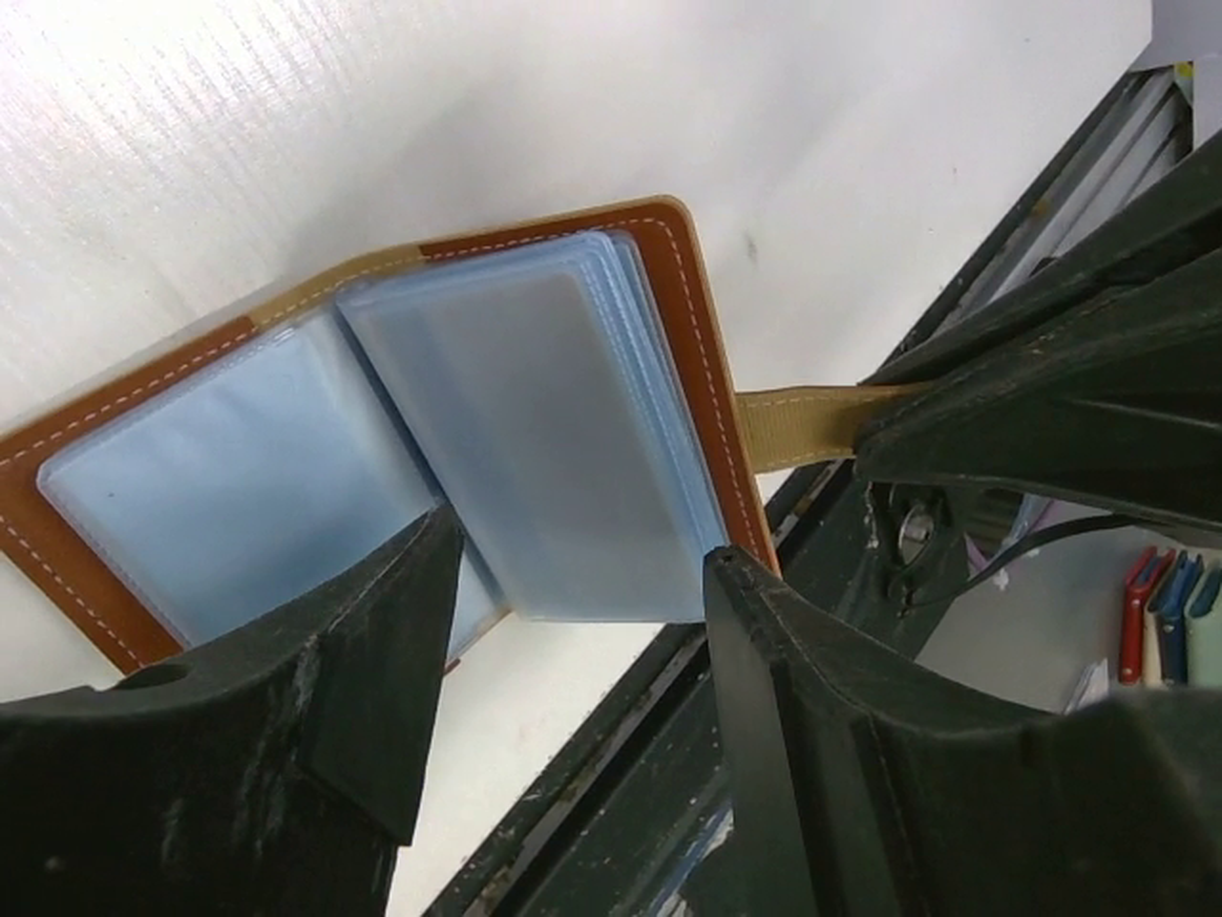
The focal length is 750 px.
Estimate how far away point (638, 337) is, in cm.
13.7
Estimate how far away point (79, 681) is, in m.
0.146
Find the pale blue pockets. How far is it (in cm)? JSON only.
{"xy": [249, 478], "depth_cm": 14.9}
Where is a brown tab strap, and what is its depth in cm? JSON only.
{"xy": [800, 425], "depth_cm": 14.8}
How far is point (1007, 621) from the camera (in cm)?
46.5
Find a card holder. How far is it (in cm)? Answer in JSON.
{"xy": [554, 440], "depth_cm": 15.4}
